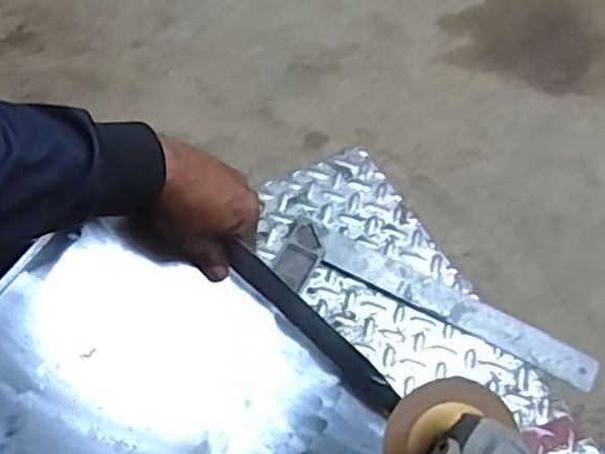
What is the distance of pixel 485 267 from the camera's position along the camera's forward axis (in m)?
1.181

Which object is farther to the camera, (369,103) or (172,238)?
(369,103)

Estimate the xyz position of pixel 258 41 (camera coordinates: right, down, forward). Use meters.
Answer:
(-0.105, -0.374, 1.413)

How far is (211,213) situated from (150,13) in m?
1.036

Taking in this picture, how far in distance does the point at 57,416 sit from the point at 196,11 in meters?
1.120

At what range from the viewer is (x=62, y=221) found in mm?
414

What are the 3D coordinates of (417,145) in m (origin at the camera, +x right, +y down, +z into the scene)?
(0.196, -0.140, 1.323)

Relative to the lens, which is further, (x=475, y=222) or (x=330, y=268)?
(x=475, y=222)

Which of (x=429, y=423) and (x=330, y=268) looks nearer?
(x=429, y=423)

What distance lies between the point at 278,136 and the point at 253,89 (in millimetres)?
129

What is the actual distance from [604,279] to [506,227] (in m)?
0.172

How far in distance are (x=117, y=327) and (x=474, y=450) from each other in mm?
290

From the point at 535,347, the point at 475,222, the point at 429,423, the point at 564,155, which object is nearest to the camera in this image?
the point at 429,423

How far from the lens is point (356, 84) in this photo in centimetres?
138.5

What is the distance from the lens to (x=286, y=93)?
1342mm

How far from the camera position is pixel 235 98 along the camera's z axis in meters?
1.301

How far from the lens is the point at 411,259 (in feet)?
2.588

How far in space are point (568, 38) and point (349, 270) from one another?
3.263 feet

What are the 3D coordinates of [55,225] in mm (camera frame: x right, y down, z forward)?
(-166, -2, 414)

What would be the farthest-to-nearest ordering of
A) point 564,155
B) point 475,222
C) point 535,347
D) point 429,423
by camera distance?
point 564,155, point 475,222, point 535,347, point 429,423

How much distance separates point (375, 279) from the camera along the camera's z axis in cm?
76.6

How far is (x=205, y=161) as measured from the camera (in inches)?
18.81

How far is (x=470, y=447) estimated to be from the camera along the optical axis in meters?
0.434
